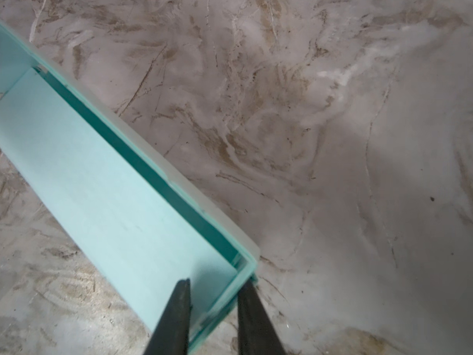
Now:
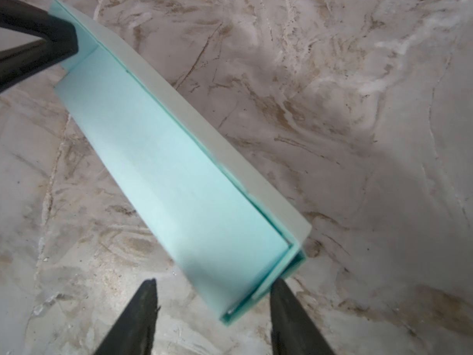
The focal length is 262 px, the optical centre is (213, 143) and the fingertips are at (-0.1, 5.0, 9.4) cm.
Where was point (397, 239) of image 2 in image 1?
[330, 281]
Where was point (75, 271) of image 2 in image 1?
[9, 320]
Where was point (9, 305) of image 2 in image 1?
out of view
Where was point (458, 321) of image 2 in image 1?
out of view
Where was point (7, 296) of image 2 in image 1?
out of view
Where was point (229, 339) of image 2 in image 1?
out of view
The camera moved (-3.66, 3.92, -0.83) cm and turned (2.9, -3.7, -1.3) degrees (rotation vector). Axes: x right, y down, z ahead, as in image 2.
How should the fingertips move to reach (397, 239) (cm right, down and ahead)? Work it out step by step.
In image 1: (330, 281)
Lens distortion: small
Without the rotation = (330, 281) rotated by (-2.9, 3.7, 1.3) degrees = (351, 306)
Shift in y = 306 - 239 = 67 px
Pixels from centre = 306 - 143 = 163 px
Depth = (focal length × move down - pixels from centre × move ahead) / shift = (262 × 3.92 - 163 × (-0.83)) / 67 = (1027.04 - (-135.29)) / 67 = 1162.33 / 67 = 17.3 cm
Right of the camera ≈ 12.2 cm
Down from the camera ≈ 5.9 cm
From the fingertips = (right, down, depth) - fingertips = (12.2, 5.9, 17.3) - (-0.1, 5.0, 9.4) = (12.3, 0.9, 7.9) cm
Between the fingers? no
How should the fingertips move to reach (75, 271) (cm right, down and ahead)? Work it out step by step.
In image 1: (9, 320)
Lens distortion: small
Without the rotation = (9, 320) rotated by (-2.9, 3.7, 1.3) degrees = (24, 326)
Shift in y = 326 - 271 = 55 px
Pixels from centre = 326 - 143 = 183 px
Depth = (focal length × move down - pixels from centre × move ahead) / shift = (262 × 3.92 - 183 × (-0.83)) / 55 = (1027.04 - (-151.89)) / 55 = 1178.93 / 55 = 21.4 cm
Right of the camera ≈ -11.2 cm
Down from the camera ≈ 9.8 cm
From the fingertips = (right, down, depth) - fingertips = (-11.2, 9.8, 21.4) - (-0.1, 5.0, 9.4) = (-11.1, 4.8, 12.0) cm
Between the fingers? no
